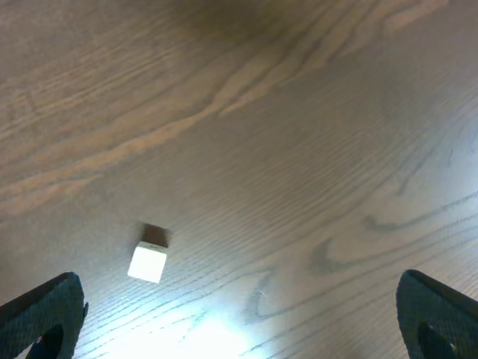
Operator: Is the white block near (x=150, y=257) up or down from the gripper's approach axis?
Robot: The gripper should go down.
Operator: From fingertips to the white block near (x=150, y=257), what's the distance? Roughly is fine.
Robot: It measures 24 cm.
